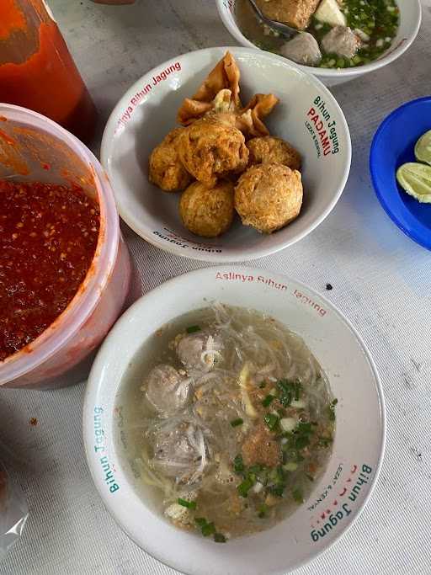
> Please work out how wide the bowl of fried snack at pixel 226,154 is. Answer in centimeters. A rough figure will do.
17 centimeters
> Looking at the picture, what's the actual width of the noodle soup at pixel 226,421? Answer in centimeters. A rough figure will do.
14 centimeters
> Does the white ceramic bowl at pixel 283,122 have a width larger than 30 centimeters?
No
